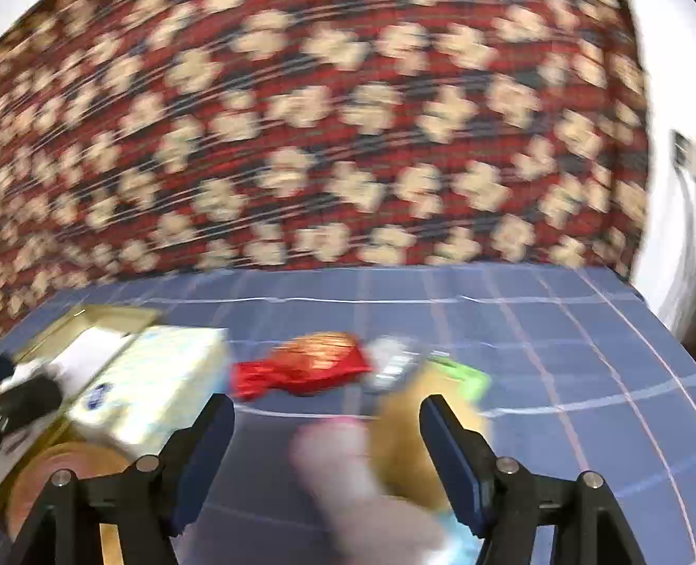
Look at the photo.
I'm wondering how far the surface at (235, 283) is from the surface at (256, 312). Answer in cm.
10.2 centimeters.

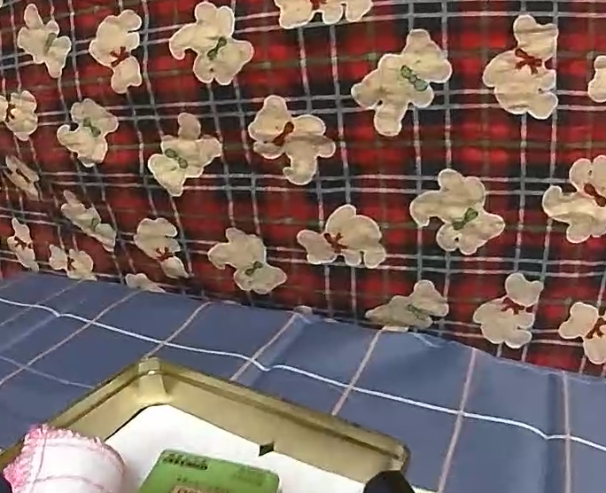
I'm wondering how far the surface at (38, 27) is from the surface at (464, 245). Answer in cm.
45.1 centimeters.

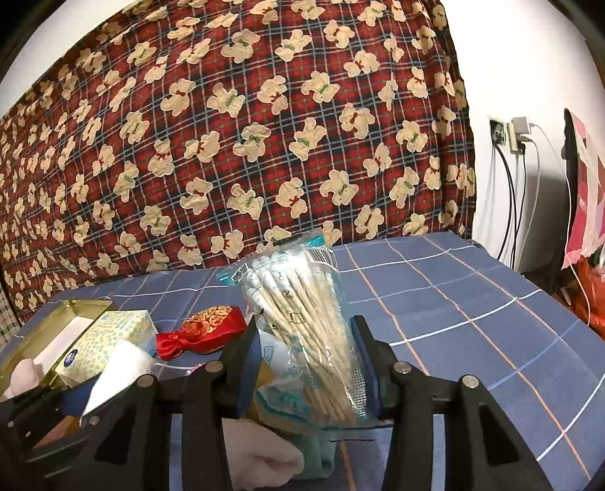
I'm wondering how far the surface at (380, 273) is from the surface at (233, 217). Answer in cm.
29.7 centimeters.

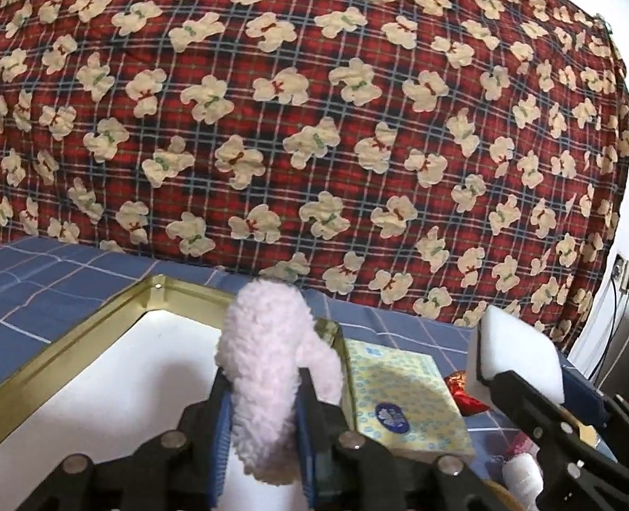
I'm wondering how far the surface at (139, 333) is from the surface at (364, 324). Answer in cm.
30.2 centimeters.

